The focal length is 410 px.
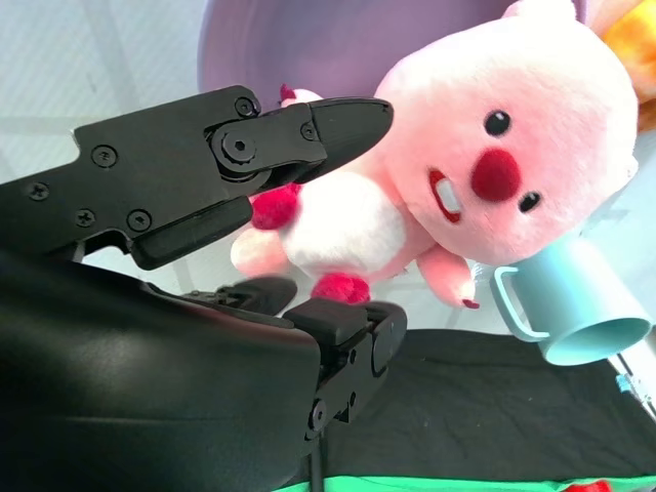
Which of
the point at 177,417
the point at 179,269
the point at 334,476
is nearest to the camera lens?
the point at 177,417

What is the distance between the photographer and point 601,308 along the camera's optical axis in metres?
0.277

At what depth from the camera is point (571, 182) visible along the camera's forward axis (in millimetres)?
174

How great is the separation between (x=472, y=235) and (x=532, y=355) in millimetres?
695

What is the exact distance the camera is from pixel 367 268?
225 millimetres

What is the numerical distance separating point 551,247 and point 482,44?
0.696ft

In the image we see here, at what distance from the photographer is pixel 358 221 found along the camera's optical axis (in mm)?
210

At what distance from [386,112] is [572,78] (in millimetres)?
97

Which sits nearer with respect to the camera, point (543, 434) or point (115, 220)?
point (115, 220)

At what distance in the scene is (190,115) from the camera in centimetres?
7.9

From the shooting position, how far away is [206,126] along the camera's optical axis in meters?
0.081

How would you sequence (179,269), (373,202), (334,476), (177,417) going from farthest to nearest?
1. (334,476)
2. (179,269)
3. (373,202)
4. (177,417)

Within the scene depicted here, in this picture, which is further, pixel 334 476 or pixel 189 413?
pixel 334 476

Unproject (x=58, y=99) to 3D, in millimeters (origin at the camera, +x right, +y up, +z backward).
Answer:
(-155, 85, -227)

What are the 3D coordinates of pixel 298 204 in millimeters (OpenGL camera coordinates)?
(-17, 24, -217)

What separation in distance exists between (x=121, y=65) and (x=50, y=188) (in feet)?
0.620

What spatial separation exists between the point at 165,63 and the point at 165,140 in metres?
0.174

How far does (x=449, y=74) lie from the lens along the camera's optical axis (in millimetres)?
174

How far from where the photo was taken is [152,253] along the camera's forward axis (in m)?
0.076

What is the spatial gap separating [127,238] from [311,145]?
0.045 m

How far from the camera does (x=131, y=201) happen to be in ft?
0.233

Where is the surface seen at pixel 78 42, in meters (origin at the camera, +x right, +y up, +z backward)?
(-0.130, 0.106, -0.205)

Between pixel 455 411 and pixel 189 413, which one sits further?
pixel 455 411
